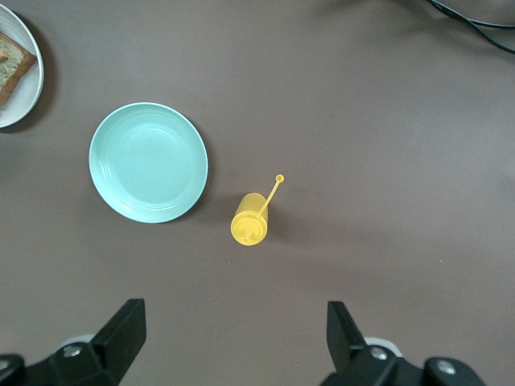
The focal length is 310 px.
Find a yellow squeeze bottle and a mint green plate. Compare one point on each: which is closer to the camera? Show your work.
Yellow squeeze bottle: at (249, 225), depth ~ 39.8 cm
Mint green plate: at (147, 152), depth ~ 52.8 cm
Depths: 39.8 < 52.8
Closer: yellow squeeze bottle
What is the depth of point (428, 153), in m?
0.523
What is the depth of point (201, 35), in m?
0.498
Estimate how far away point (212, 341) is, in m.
0.595
